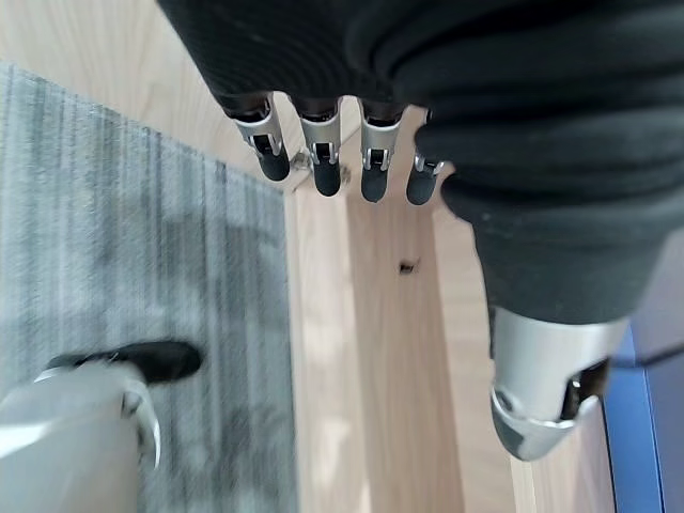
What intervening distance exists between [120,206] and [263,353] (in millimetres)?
324

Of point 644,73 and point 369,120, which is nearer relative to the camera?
point 644,73

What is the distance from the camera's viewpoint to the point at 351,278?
631 millimetres

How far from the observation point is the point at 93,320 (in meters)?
0.478

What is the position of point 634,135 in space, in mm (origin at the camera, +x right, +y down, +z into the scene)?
(37, -18, 43)

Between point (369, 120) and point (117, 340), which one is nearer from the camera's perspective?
point (369, 120)

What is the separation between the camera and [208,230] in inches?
22.65

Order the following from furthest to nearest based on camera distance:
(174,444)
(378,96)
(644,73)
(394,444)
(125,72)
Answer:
(394,444), (174,444), (125,72), (378,96), (644,73)

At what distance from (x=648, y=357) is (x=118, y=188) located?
2.248 ft

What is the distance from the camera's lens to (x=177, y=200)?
0.557 metres

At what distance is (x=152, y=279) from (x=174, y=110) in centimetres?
25.1

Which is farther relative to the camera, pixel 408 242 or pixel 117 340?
pixel 408 242

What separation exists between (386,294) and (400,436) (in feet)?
0.876

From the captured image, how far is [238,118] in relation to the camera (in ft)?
0.420

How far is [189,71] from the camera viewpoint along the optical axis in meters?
0.394

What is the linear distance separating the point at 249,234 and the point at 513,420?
58.3 cm

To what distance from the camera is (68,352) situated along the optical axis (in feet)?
1.504

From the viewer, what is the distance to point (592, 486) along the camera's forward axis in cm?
25.0

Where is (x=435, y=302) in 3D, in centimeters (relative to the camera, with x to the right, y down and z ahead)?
(19.0, 6.2, 73.1)

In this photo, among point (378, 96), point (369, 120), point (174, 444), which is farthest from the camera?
point (174, 444)

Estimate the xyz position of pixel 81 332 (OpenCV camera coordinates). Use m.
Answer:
(-0.374, 0.082, 0.469)

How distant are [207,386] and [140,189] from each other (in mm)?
332

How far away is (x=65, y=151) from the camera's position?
0.490 meters
